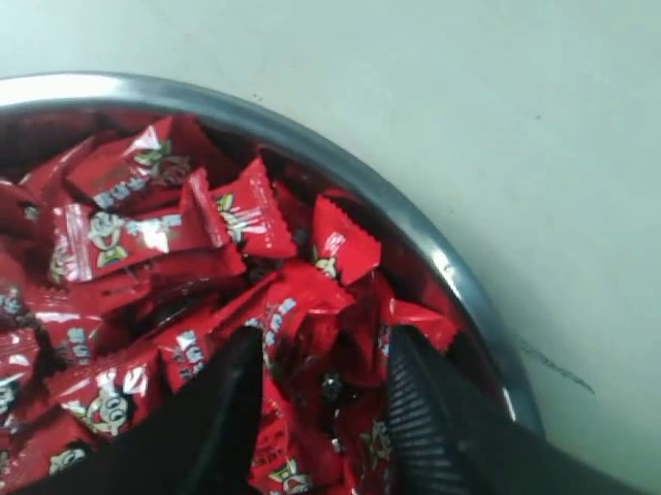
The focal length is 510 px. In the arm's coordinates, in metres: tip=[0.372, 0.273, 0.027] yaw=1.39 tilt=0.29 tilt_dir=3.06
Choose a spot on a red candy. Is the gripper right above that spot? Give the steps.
Red candy: pixel (345, 252)
Going straight down, the gripper lands at: (327, 348)
Offset right in the image: about 0.005 m
Offset up in the image: about 0.025 m
Image right, in the arm's axes = (cos(yaw), sin(yaw)) = (cos(1.39), sin(1.39)) = (0.180, 0.984)
Image up, in the arm's axes = (-sin(yaw), cos(yaw)) = (-0.984, 0.180)
Move = offset right * image right + offset up * image up = 0.005 * (0.180, 0.984) + 0.025 * (-0.984, 0.180) = (-0.024, 0.009) m
Goal = tip + move = (0.372, 0.273) + (-0.024, 0.009) = (0.348, 0.282) m
Distance to move = sqrt((-0.024)^2 + 0.009^2) = 0.026 m
Lined up (within 0.02 m)? 0.026 >= 0.02, so no
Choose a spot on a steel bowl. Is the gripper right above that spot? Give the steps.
Steel bowl: pixel (52, 110)
Going straight down, the gripper lands at: (327, 348)
Offset right in the image: about -0.070 m
Offset up in the image: about 0.058 m
Image right, in the arm's axes = (cos(yaw), sin(yaw)) = (cos(1.39), sin(1.39)) = (0.180, 0.984)
Image up, in the arm's axes = (-sin(yaw), cos(yaw)) = (-0.984, 0.180)
Move = offset right * image right + offset up * image up = -0.070 * (0.180, 0.984) + 0.058 * (-0.984, 0.180) = (-0.070, -0.058) m
Goal = tip + move = (0.372, 0.273) + (-0.070, -0.058) = (0.302, 0.215) m
Distance to move = sqrt((-0.070)^2 + (-0.058)^2) = 0.091 m
Lined up (within 0.02 m)? 0.091 >= 0.02, so no
